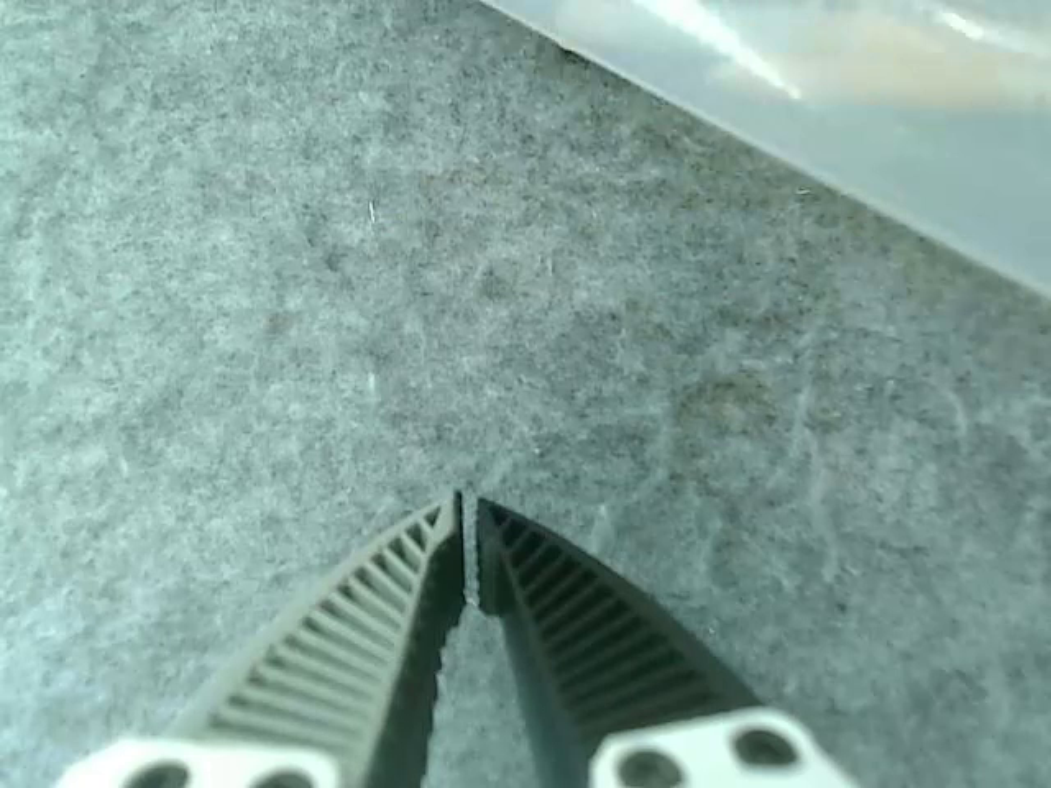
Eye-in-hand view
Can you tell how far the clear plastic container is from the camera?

18.3 centimeters

